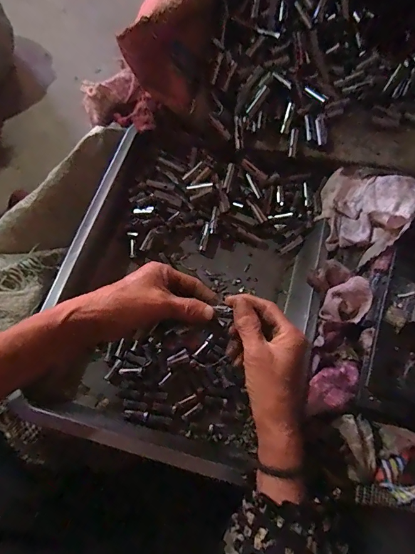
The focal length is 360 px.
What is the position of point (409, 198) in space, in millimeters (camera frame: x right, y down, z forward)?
(221, -86, 389)

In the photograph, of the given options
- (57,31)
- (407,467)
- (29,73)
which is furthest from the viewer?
(57,31)

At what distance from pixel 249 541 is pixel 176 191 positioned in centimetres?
37.5

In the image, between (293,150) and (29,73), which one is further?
(29,73)

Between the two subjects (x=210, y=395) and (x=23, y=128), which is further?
(x=23, y=128)

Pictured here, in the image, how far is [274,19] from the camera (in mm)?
438

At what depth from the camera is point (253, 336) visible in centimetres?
32.0

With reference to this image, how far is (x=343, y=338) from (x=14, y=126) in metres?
1.094

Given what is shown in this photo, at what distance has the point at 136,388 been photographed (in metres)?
0.388

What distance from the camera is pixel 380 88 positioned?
452mm

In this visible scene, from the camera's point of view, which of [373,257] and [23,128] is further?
[23,128]

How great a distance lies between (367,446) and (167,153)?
42.0cm

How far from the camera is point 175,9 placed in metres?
0.382

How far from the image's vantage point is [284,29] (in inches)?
17.28

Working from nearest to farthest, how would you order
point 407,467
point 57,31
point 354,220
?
point 407,467 → point 354,220 → point 57,31

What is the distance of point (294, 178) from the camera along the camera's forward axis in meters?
0.453

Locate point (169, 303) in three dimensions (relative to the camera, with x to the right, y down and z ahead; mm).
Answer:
(-34, 23, 324)

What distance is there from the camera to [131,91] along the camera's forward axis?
46.5cm

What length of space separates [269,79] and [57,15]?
1146 millimetres

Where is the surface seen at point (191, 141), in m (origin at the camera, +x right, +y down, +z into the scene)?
(-0.022, -0.185, 0.492)

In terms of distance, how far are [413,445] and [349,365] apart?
0.325 feet

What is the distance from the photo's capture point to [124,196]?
17.48 inches

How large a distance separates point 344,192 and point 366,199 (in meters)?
0.035
